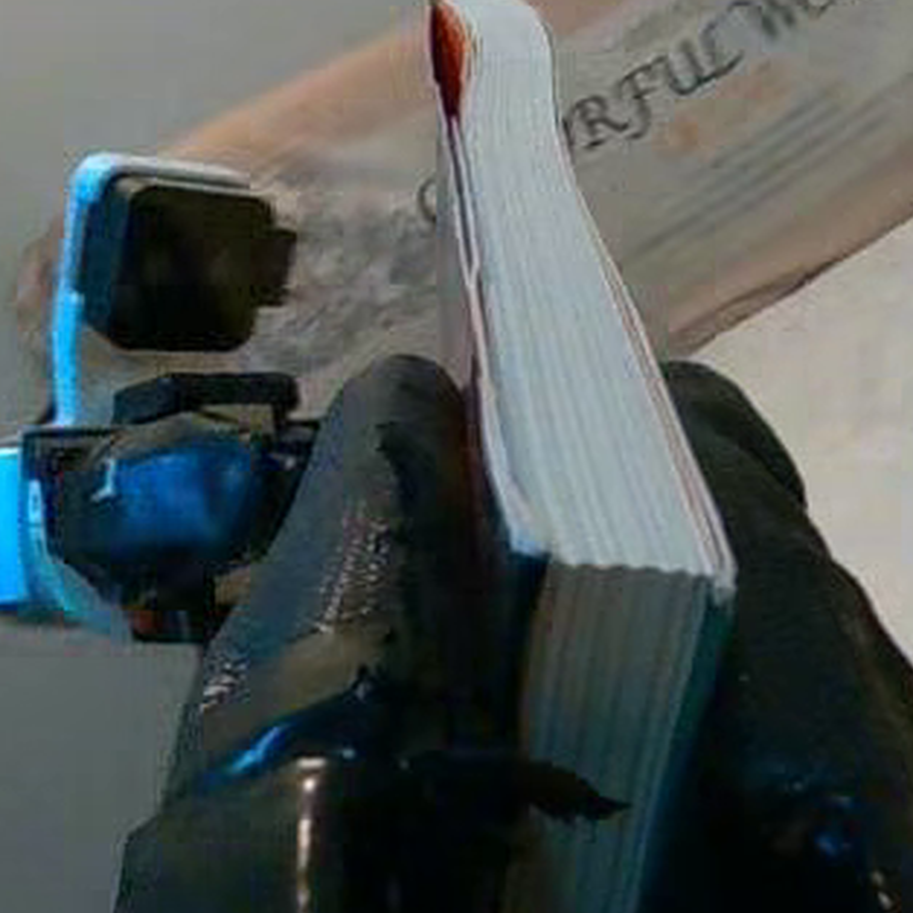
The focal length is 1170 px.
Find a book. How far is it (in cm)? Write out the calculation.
Position in the image: (600, 504)
Edge pixels: (490, 510), (708, 497)
Size in pixels = √((708 − 490)² + (510 − 497)²) = 218 px
Actual size ≈ 1.2 cm
Distance from the camera = focal length × actual size / size in pixels = 1170 × 1.2 / 218 = 6.4 cm
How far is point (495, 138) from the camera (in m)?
0.104
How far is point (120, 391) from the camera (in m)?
0.288
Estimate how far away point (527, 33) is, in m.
0.133
